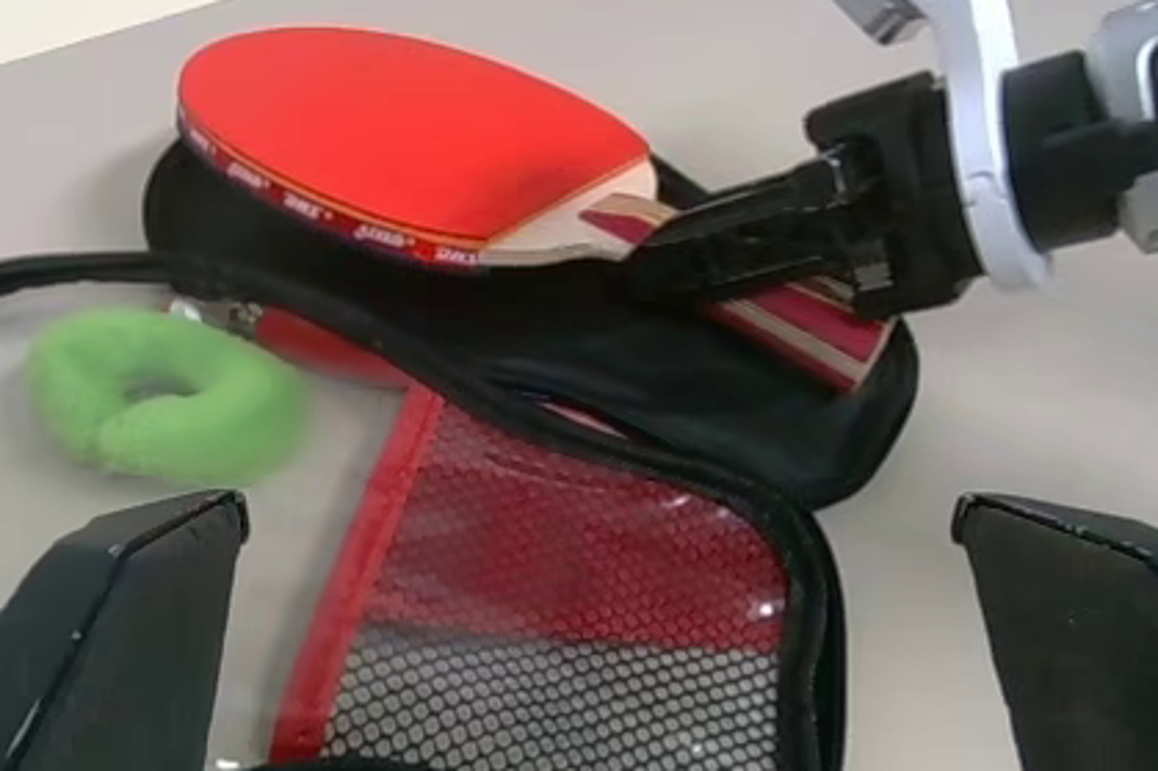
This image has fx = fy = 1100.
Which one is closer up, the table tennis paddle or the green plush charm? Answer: the green plush charm
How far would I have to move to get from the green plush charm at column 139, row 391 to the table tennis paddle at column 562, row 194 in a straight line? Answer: roughly 15.0 cm
